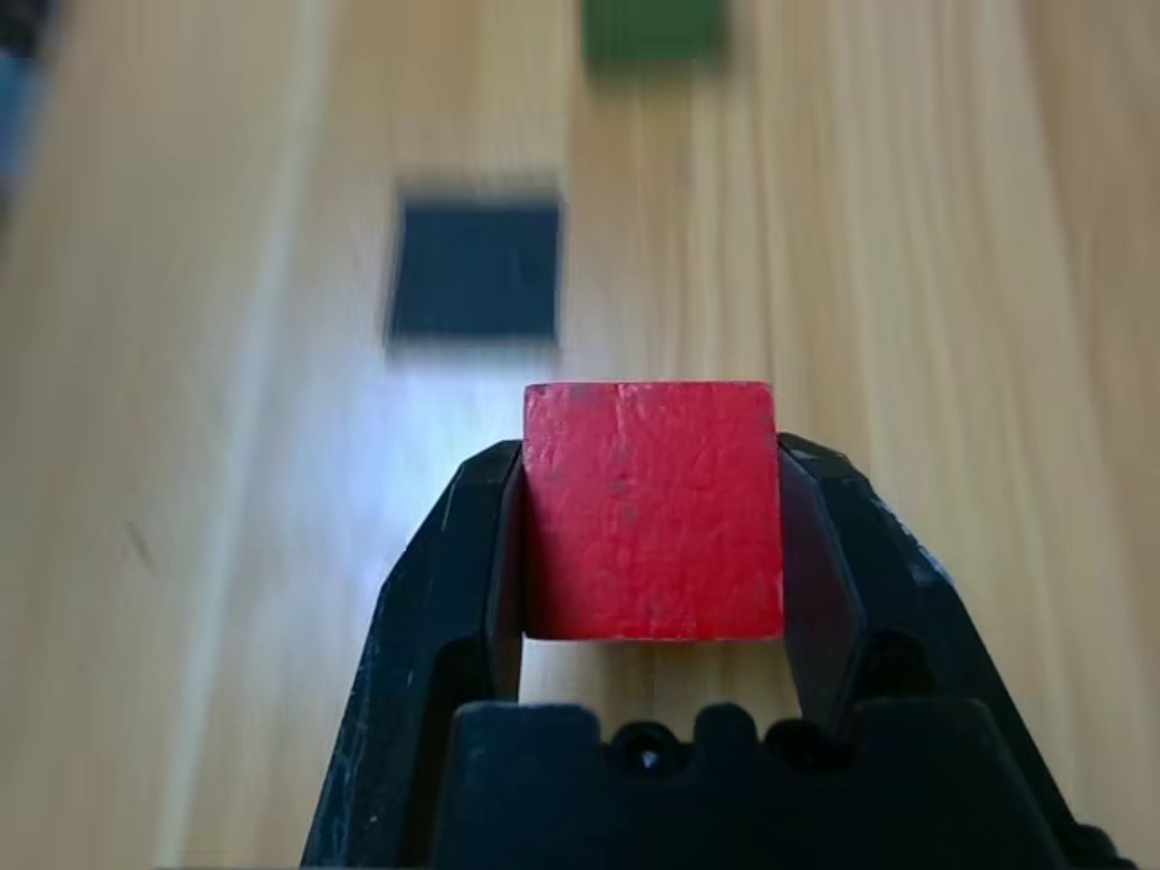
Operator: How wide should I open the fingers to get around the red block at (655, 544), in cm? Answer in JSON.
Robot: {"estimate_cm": 3.9}
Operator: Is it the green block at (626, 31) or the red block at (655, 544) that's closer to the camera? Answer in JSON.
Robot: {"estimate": "red block"}
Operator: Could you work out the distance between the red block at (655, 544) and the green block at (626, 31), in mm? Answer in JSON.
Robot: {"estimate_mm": 170}
